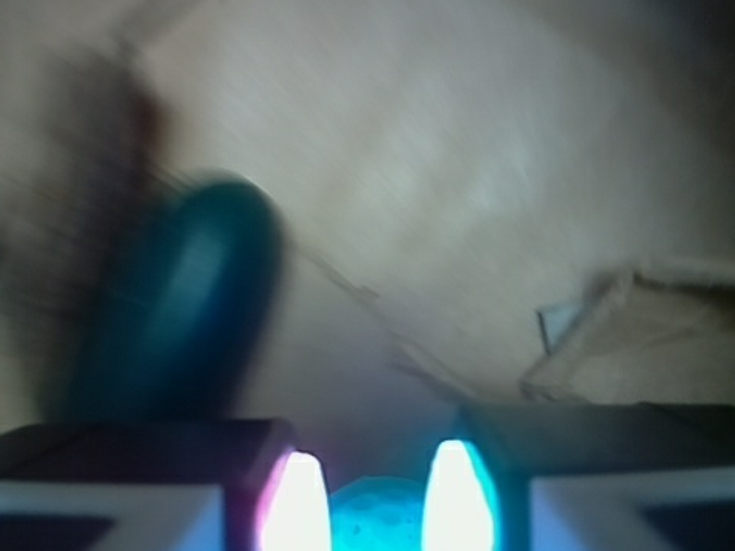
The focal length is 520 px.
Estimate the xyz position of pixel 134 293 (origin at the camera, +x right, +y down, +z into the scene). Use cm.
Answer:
(-3.7, 0.3, 8.0)

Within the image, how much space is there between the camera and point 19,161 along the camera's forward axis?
9.7 centimetres

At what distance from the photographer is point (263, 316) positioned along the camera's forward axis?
91 mm

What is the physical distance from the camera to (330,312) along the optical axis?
3.86 inches

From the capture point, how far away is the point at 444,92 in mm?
96

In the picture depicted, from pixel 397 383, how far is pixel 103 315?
2.10 inches

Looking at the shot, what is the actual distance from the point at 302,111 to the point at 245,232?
2.9 centimetres

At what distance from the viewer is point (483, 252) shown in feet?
0.317

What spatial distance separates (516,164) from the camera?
0.096 metres

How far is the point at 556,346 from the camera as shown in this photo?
0.312ft

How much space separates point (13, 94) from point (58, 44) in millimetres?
14

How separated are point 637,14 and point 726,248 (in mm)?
46

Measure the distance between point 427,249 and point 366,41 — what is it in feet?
0.135

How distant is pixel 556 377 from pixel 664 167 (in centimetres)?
4.4

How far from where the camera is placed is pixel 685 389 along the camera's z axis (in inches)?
3.65

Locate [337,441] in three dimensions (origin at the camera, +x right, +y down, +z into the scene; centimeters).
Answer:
(-0.6, 3.2, 9.8)

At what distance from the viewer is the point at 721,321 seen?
9.0cm

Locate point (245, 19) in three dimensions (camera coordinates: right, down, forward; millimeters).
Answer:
(-24, -49, 97)
